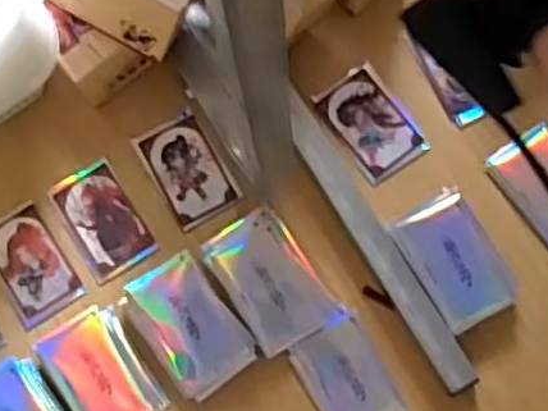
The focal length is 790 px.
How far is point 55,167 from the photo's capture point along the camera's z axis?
0.69 metres

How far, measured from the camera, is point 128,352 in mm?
635

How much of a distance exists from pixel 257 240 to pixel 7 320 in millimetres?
222

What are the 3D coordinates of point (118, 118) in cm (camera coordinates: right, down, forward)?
(-13.6, -7.6, 69.1)

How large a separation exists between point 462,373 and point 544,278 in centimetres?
10.8

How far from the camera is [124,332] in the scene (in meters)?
0.64

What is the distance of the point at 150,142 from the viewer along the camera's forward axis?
0.68m

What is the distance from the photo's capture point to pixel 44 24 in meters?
0.57

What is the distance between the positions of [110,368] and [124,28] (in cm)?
26.6

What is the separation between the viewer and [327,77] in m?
0.70

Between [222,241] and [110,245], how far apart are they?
9.8 centimetres

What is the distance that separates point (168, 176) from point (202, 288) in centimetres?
10.6

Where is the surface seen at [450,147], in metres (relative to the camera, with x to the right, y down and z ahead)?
(0.148, -0.048, 0.673)

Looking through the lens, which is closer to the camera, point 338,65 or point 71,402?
point 71,402

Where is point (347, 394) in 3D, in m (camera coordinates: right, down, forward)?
(0.059, 0.152, 0.636)

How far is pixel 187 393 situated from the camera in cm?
63.0

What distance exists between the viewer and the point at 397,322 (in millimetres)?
645

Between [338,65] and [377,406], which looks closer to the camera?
[377,406]

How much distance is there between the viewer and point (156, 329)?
2.068 feet

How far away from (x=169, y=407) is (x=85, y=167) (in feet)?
0.71
